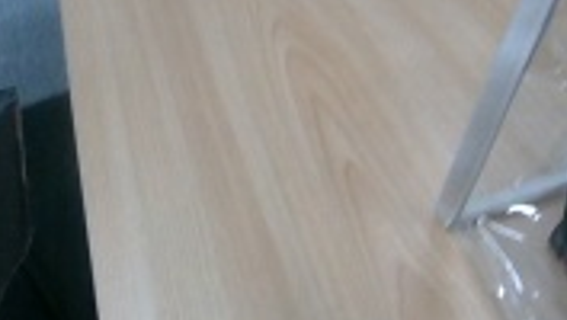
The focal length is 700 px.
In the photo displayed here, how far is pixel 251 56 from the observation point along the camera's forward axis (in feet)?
1.288

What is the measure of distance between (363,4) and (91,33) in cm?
16.7

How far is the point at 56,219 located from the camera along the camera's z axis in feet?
1.255

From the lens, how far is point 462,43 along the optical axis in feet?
1.272

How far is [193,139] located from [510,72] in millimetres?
170

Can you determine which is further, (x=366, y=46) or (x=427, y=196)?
(x=366, y=46)

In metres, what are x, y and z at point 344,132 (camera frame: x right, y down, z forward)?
(0.030, -0.014, 0.351)

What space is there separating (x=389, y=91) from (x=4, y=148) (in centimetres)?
29.7

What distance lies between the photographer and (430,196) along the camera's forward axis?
1.056 feet

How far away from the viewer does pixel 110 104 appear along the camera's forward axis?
374 mm

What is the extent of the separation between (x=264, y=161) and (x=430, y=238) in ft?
0.282

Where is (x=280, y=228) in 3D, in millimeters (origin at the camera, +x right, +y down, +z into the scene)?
(-2, 30, 315)

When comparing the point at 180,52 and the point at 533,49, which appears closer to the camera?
the point at 533,49

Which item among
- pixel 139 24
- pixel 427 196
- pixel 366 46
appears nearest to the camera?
pixel 427 196

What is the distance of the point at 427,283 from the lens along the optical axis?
294 mm

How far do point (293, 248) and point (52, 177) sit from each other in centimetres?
16.8

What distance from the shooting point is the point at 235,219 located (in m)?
0.320

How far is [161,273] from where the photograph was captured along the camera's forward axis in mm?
303

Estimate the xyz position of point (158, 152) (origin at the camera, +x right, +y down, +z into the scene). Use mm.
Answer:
(-64, -4, 349)

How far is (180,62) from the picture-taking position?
1.287ft

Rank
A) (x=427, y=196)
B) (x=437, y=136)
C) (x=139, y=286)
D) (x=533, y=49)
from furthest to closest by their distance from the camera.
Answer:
1. (x=437, y=136)
2. (x=427, y=196)
3. (x=139, y=286)
4. (x=533, y=49)

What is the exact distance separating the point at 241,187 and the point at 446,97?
11.6 centimetres

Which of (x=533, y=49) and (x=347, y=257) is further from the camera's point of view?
(x=347, y=257)
